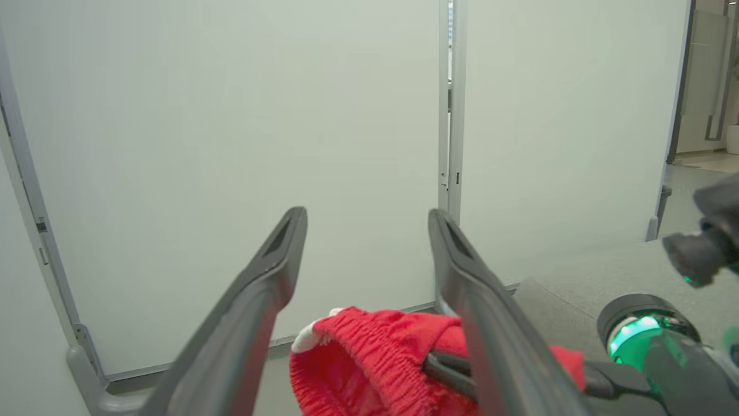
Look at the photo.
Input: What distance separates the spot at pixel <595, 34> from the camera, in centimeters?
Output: 95 cm
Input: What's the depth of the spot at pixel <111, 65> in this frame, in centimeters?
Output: 58 cm
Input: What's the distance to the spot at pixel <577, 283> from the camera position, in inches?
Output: 23 in
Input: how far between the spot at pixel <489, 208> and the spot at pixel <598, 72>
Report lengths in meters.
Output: 0.58 m
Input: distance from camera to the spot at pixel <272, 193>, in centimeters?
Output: 76 cm
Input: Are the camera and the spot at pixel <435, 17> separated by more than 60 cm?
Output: Yes
